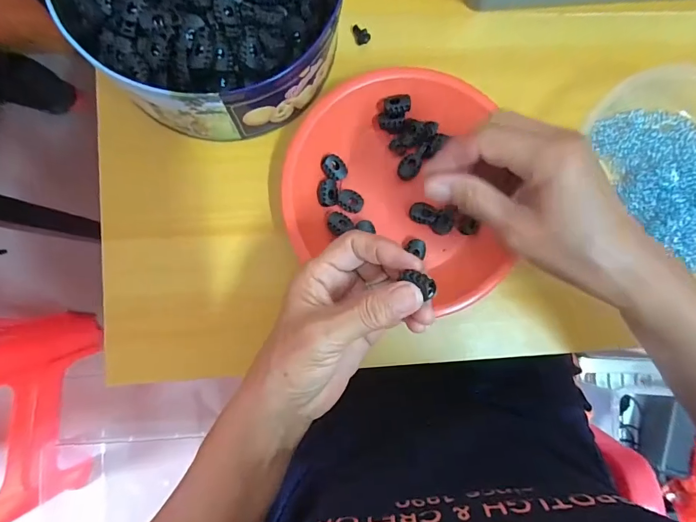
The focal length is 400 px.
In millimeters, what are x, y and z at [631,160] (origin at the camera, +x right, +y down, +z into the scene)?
(245, -87, 347)

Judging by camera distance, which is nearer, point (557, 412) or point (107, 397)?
point (557, 412)

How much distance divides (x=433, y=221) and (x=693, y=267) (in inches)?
8.81

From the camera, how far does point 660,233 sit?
0.336 m

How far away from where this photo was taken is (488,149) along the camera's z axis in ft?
0.742

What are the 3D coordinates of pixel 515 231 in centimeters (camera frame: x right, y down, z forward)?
(9.6, -1.7, 22.9)

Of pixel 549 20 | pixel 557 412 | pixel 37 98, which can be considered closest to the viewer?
pixel 549 20

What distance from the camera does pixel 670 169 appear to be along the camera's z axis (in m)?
0.343

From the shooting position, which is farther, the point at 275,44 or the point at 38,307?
the point at 38,307

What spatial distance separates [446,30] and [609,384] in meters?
0.610

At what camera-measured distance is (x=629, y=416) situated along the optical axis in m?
0.669

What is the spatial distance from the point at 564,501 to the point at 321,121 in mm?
295

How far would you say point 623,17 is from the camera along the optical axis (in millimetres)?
372

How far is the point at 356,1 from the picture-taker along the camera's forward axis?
13.64 inches

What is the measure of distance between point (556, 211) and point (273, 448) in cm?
22.0

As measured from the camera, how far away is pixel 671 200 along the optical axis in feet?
1.113

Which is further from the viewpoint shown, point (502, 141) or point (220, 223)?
point (220, 223)

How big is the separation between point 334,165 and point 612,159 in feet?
0.798

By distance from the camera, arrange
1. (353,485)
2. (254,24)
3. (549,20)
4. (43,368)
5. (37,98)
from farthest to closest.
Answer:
(37,98) → (43,368) → (549,20) → (353,485) → (254,24)

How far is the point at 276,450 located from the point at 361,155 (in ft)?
0.762

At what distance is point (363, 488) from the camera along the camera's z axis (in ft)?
1.027

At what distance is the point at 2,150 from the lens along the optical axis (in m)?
0.793

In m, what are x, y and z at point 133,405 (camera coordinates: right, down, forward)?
(-0.478, 0.322, 0.894)
